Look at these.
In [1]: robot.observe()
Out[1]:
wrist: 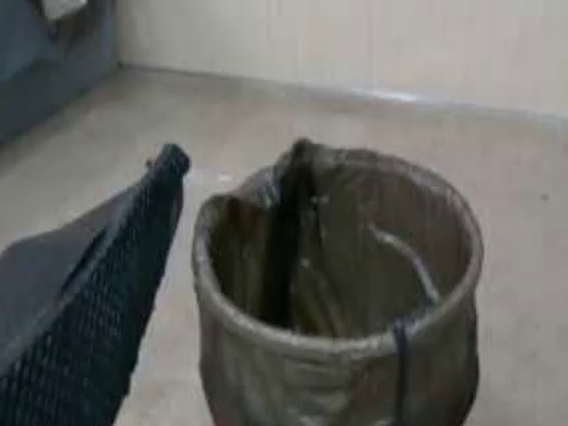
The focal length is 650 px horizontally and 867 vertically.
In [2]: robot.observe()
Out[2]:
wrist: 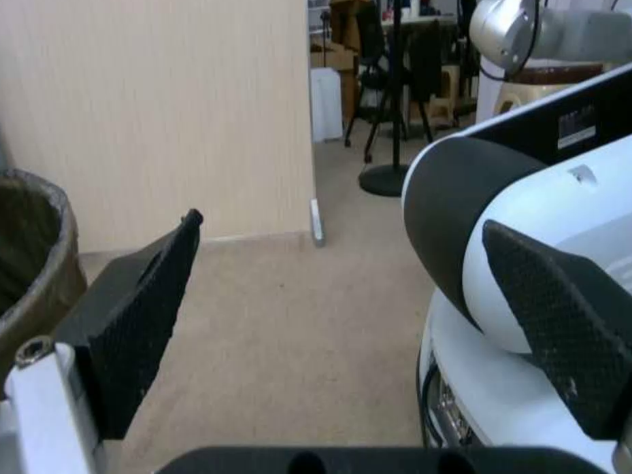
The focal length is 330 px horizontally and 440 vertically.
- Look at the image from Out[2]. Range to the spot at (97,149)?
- 119.1 cm
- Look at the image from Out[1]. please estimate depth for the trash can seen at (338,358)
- 45.9 cm
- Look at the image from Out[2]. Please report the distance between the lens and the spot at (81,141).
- 118.0 cm
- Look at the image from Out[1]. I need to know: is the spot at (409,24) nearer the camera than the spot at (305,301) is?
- No
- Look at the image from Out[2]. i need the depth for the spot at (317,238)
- 123.6 cm
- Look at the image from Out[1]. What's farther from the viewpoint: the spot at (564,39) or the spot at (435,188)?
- The spot at (564,39)
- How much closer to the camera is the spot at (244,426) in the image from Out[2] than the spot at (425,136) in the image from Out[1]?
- 69.9 cm
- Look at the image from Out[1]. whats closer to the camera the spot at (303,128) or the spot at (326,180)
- The spot at (326,180)
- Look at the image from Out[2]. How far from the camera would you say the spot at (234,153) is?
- 123.6 cm
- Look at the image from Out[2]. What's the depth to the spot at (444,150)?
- 41.3 cm
